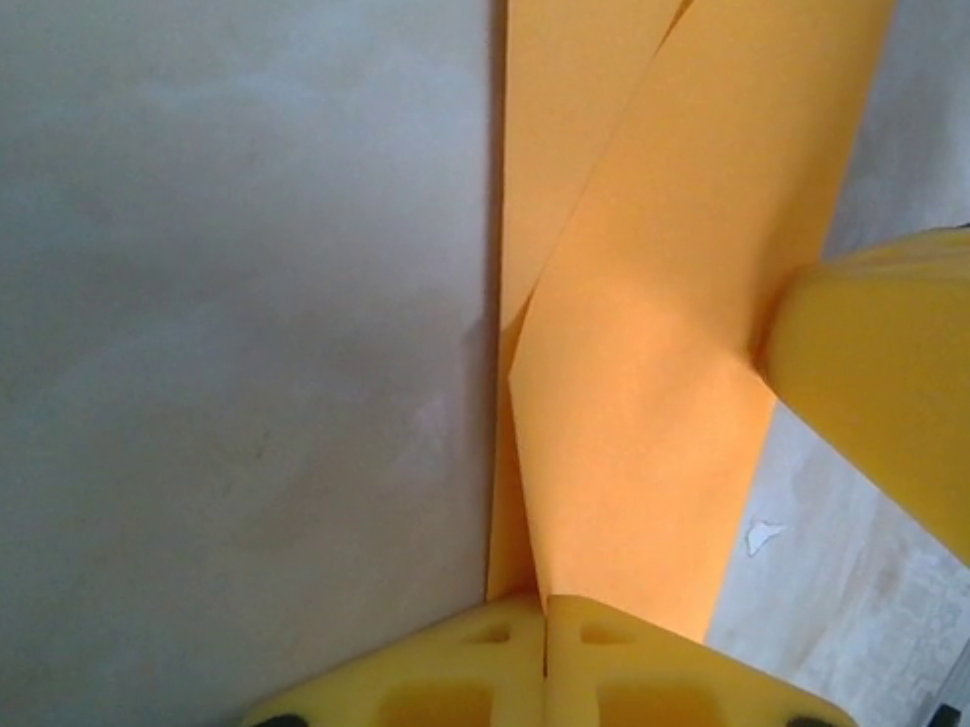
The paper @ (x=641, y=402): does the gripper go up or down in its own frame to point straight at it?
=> In the gripper's frame, pointing straight at the paper @ (x=641, y=402) requires the gripper to move up.
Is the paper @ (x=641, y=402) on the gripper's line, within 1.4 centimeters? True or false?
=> False
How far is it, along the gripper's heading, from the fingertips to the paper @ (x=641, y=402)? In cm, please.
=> Roughly 1.5 centimeters ahead of the tips.
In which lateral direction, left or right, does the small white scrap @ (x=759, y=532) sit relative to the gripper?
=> From what I can see, right.
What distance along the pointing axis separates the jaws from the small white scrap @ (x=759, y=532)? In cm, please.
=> Still 4.7 centimeters.
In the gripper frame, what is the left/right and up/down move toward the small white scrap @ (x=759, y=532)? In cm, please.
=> It's 4.0 centimeters to the right and 2.3 centimeters down in the gripper's frame.
